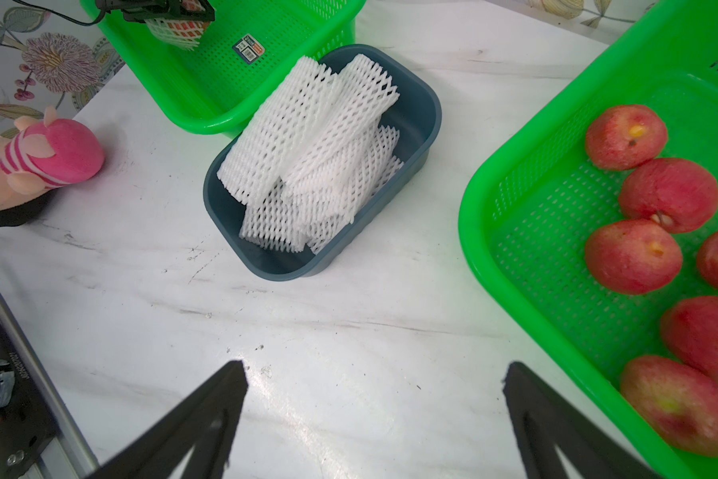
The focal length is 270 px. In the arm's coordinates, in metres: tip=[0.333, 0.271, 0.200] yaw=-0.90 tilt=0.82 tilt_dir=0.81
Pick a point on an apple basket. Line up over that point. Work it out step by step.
Apple basket: pixel (684, 65)
Where the gripper would land: (402, 351)
Error right in the image: about 0.312 m
Error up in the image: about 0.271 m
Image right, in the arm's axes = (cos(yaw), sin(yaw)) = (cos(-0.90), sin(-0.90)) = (0.622, -0.783)
Image up, in the arm's axes = (-sin(yaw), cos(yaw)) = (0.783, 0.622)
Move = error right * image right + error up * image up = 0.312 * (0.622, -0.783) + 0.271 * (0.783, 0.622) = (0.406, -0.076) m
Target = tip + move = (0.333, 0.271) + (0.406, -0.076) = (0.739, 0.195) m
Length of the move = sqrt(0.406^2 + (-0.076)^2) = 0.413 m
Already lined up (within 0.02 m)? 0.413 >= 0.02, so no
